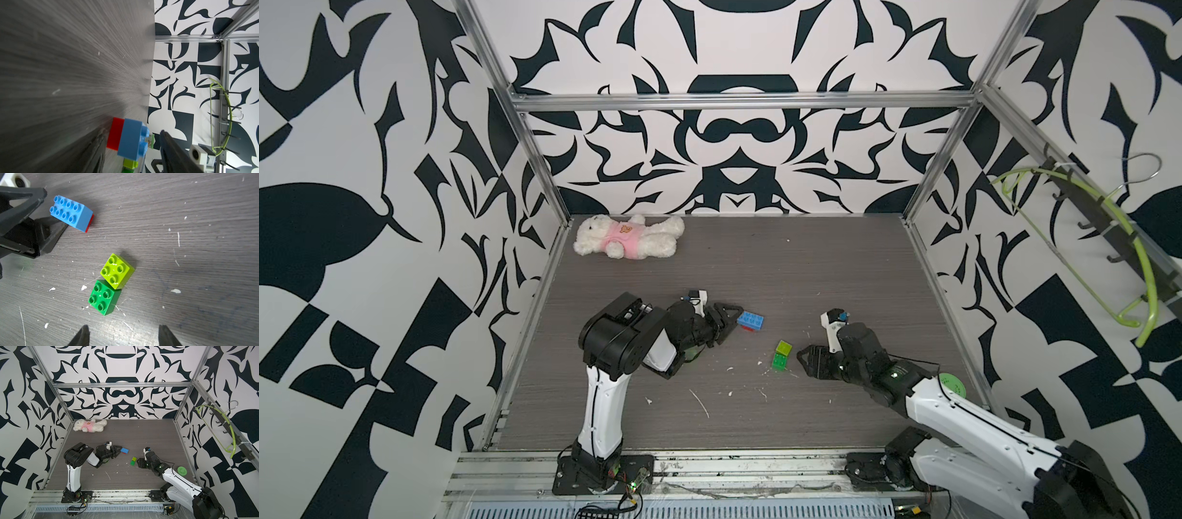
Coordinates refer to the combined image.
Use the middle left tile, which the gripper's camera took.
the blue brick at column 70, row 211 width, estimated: 33 millimetres.
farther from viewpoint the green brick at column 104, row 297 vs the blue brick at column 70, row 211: The blue brick.
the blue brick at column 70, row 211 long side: 62 millimetres.
